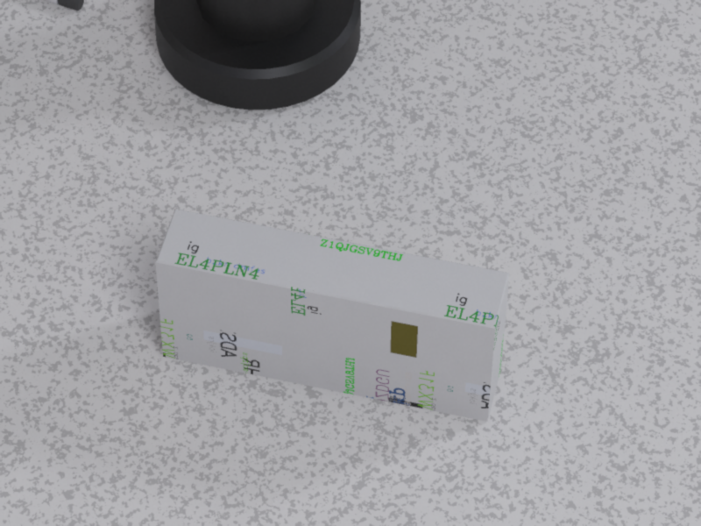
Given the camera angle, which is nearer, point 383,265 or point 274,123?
point 383,265

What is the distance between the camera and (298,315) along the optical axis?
1.41 meters

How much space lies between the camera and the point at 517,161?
155.4cm

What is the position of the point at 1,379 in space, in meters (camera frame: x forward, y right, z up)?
(1.455, -0.190, -0.063)

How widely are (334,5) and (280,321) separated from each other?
250 mm

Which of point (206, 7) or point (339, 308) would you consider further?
point (206, 7)

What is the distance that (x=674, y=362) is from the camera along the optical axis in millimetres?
1466

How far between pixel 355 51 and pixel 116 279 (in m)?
0.21

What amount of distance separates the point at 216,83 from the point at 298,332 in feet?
0.68

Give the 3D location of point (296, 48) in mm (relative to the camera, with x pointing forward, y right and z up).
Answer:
(1560, -31, 125)

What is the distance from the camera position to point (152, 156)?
61.18 inches

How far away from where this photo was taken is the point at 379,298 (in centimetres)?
138.4

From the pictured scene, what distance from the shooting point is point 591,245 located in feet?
4.97

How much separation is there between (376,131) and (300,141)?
4.5 cm

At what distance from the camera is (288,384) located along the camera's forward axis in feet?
4.77

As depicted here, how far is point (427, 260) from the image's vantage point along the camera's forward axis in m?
1.40
